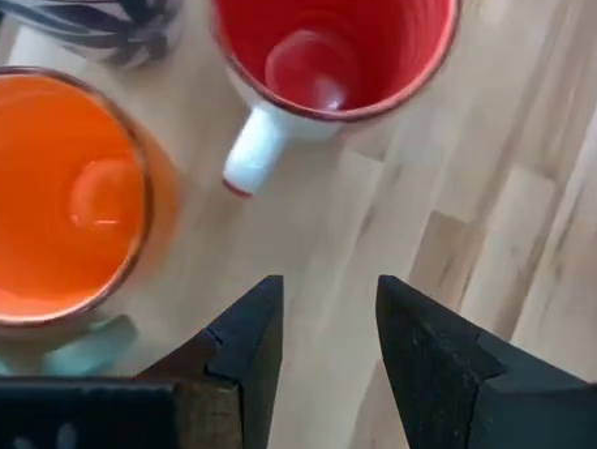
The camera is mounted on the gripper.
Would pushing the blue-patterned white mug to the left, as seen from the camera, move it toward the white handle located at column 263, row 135?
=> no
In a Cartesian frame with y pointing up over the image, would subtracting the y of the blue-patterned white mug from the y of the white handle give a negative or positive number?
=> negative
Would the blue-patterned white mug have to move rightward in the picture to reach its centre?
=> yes
